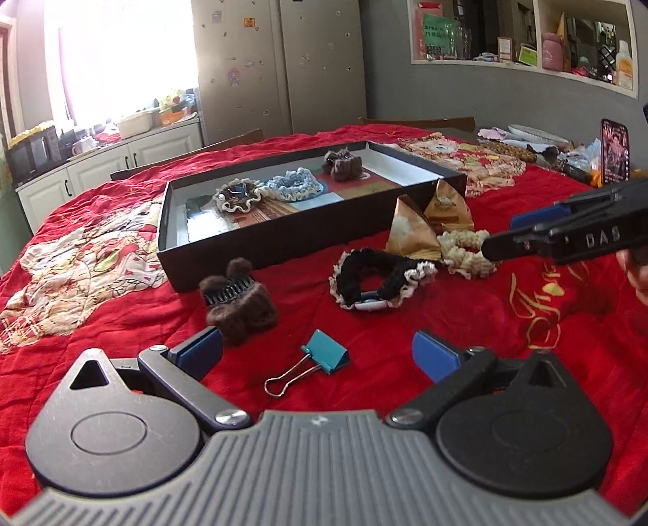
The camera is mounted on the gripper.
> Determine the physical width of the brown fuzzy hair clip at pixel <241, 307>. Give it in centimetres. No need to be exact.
About 4 centimetres.
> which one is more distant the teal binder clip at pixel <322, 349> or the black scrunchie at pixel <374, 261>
The black scrunchie.
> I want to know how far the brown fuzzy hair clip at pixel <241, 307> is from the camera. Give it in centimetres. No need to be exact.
About 18 centimetres.
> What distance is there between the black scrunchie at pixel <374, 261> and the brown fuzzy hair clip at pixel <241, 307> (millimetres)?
About 102 millimetres.
